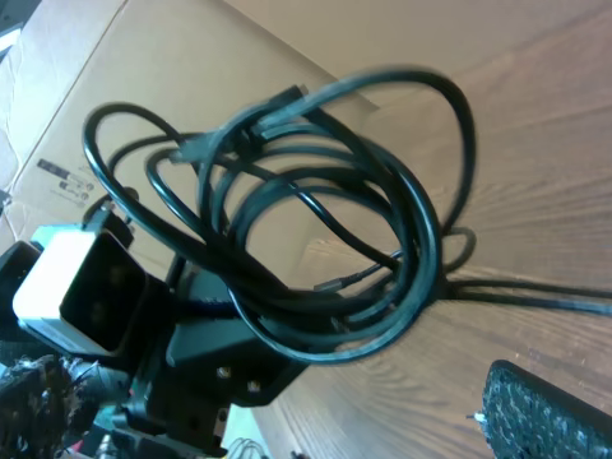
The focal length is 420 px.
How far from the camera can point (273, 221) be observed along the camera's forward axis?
1.073 metres

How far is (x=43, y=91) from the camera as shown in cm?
90.9

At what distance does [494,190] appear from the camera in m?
0.570

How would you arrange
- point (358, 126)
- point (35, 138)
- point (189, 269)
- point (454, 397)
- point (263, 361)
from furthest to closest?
1. point (358, 126)
2. point (35, 138)
3. point (454, 397)
4. point (189, 269)
5. point (263, 361)

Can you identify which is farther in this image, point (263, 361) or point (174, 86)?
point (174, 86)

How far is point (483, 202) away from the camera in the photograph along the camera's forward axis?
1.891 ft

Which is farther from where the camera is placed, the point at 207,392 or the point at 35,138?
the point at 35,138

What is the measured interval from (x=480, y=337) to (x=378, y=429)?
0.189 m

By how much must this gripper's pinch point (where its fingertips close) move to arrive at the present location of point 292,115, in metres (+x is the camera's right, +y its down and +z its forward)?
(0.001, -0.070, 0.036)

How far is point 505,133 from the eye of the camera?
60.3cm

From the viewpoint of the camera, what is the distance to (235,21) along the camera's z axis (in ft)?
3.395

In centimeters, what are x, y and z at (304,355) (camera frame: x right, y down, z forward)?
(-0.1, 5.0, 16.4)

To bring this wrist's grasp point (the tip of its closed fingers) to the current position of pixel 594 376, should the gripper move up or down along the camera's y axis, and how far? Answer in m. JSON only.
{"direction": "down", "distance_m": 0.089}

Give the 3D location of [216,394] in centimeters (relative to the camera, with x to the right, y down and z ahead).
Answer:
(-4.4, 8.1, 20.1)

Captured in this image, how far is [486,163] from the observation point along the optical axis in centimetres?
60.9

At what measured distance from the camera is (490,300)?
47.3 cm

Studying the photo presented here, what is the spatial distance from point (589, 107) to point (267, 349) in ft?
1.645

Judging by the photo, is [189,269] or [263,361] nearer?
[263,361]

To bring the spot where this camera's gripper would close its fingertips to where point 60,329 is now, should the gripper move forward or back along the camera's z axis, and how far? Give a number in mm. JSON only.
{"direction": "forward", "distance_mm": 65}

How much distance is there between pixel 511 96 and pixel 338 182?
0.595 meters

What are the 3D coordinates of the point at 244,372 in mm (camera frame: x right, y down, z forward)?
(-30, 69, 197)

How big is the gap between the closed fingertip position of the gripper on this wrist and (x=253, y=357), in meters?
0.100

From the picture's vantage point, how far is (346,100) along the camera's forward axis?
110.2 cm

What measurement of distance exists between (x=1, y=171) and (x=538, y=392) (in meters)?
1.088

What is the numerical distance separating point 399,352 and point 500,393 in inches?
20.44

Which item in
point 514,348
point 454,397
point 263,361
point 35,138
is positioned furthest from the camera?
point 35,138

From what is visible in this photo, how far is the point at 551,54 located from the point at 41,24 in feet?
3.363
